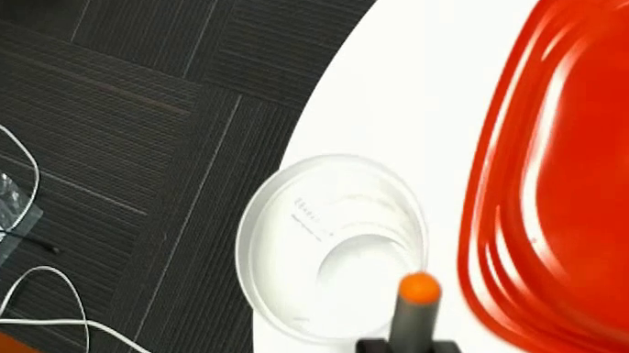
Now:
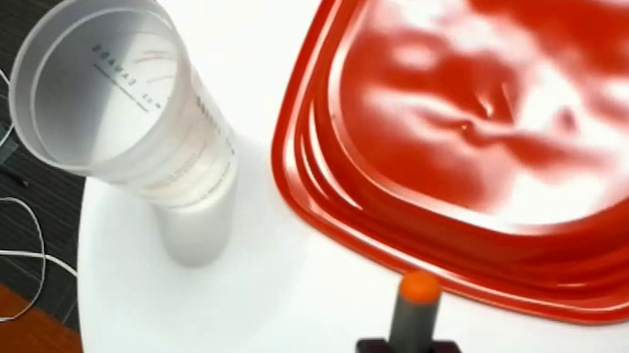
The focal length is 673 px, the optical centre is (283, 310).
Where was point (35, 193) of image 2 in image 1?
[68, 259]
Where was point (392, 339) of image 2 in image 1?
on the gripper
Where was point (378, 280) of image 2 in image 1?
out of view
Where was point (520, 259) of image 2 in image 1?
out of view
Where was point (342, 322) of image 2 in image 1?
out of view
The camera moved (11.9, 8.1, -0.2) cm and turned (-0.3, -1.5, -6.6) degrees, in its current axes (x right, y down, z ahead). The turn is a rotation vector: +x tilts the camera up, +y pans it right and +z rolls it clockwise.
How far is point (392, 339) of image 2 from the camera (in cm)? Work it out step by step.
Same point in image 1: it moves with the camera, so can't triangulate
Depth by eye ≈ 16.4 cm
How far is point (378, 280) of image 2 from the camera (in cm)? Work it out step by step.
Same point in image 1: out of view, so can't triangulate
Depth by eye ≈ 37.6 cm
